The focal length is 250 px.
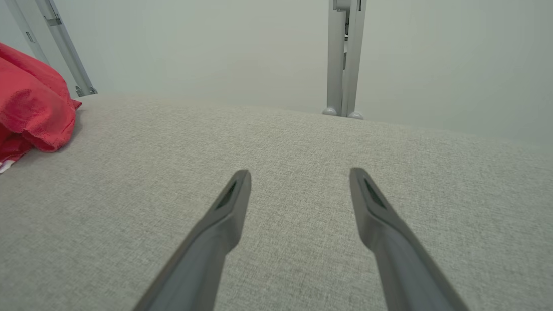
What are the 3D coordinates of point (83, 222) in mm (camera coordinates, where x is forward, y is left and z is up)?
(197, 150, -53)

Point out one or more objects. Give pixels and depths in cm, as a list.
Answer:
- garment (15, 107): 26.8 cm

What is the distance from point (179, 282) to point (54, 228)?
7.91 inches

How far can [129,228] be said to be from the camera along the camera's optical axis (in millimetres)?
187

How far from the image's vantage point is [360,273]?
0.14m

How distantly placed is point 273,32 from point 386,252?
2.074ft

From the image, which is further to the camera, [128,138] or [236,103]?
[236,103]

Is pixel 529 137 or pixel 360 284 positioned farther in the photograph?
pixel 529 137

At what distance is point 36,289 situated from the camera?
6.16 inches

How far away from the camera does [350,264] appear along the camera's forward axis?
146mm

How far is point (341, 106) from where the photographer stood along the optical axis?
0.64 m

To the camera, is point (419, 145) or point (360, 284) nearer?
point (360, 284)

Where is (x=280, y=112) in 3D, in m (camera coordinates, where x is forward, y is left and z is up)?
(0.364, -0.007, 0.063)

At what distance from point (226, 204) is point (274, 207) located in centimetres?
10.4

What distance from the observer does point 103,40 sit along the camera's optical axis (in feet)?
2.86

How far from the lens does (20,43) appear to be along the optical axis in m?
0.83

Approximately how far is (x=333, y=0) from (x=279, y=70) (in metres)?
0.21

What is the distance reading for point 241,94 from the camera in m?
0.75
